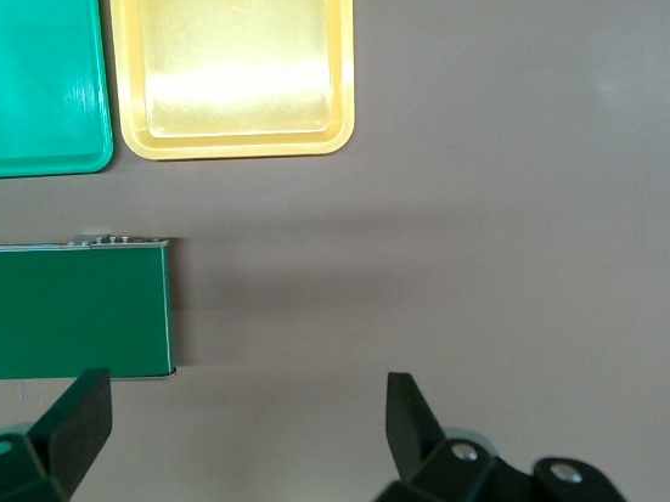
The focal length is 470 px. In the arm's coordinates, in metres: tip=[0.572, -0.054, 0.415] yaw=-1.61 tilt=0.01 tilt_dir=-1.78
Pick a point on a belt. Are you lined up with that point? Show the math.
Belt: at (32, 314)
Spot straight below the gripper: (267, 221)
Gap right in the image ≈ -0.262 m
Gap up in the image ≈ -0.092 m
Image right, in the arm's axes = (cos(yaw), sin(yaw)) = (cos(-1.61), sin(-1.61)) = (-0.039, -0.999)
Image up, in the arm's axes = (-sin(yaw), cos(yaw)) = (0.999, -0.039)
Move = gap right * image right + gap up * image up = -0.262 * (-0.039, -0.999) + (-0.092) * (0.999, -0.039) = (-0.082, 0.265) m
Target = tip + move = (0.572, -0.054) + (-0.082, 0.265) = (0.490, 0.211) m
Distance to move = sqrt((-0.082)^2 + 0.265^2) = 0.277 m
Lined up (within 0.02 m)? 0.277 >= 0.02, so no
